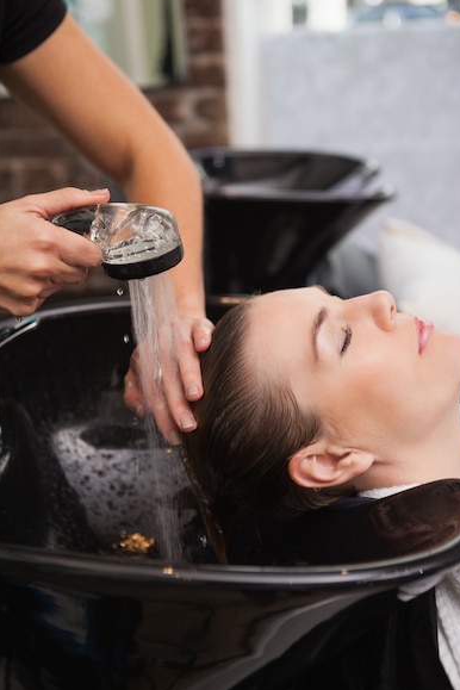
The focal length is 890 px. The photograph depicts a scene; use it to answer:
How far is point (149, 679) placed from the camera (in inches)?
29.7

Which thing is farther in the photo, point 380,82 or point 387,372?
point 380,82

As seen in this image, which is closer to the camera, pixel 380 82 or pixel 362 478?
pixel 362 478

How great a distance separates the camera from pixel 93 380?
122 cm

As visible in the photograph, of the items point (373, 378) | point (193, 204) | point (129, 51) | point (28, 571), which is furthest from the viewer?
point (129, 51)

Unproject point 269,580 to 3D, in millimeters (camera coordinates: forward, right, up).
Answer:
(669, 30, -177)

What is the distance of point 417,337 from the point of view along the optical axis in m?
1.03

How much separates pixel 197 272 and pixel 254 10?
2.16 m

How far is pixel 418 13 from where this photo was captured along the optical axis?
10.3 ft

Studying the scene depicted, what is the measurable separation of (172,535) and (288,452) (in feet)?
0.65

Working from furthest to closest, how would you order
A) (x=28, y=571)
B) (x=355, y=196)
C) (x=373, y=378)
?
1. (x=355, y=196)
2. (x=373, y=378)
3. (x=28, y=571)

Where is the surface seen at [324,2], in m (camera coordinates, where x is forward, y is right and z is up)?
(3.18, 0.34, 1.22)

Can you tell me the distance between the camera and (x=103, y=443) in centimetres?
120

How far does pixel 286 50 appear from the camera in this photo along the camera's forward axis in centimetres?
305

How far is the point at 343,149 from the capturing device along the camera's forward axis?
3133 mm

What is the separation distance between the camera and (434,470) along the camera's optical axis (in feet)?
3.34

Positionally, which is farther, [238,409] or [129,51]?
[129,51]

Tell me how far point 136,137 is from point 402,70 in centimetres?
200

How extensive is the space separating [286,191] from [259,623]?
1573 mm

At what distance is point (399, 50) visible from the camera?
3034 millimetres

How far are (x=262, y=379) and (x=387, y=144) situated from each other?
7.54 ft

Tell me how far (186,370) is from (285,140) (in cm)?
229

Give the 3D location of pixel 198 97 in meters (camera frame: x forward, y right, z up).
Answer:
(2.96, -0.11, 0.83)
